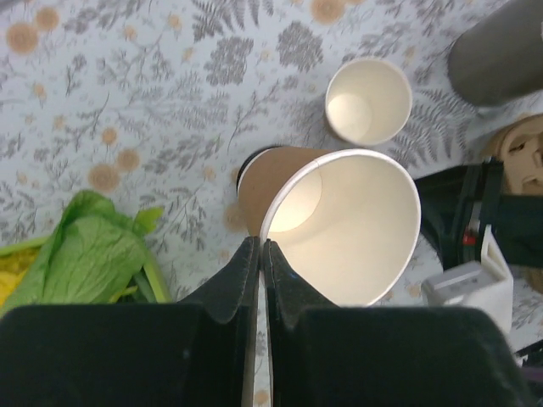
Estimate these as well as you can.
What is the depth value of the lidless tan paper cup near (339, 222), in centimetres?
20.8 cm

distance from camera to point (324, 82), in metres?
0.422 m

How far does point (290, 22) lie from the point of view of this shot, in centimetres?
41.6 cm

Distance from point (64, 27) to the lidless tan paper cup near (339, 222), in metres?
0.436 m

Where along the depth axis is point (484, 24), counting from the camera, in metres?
0.358 m

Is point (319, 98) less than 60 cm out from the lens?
yes

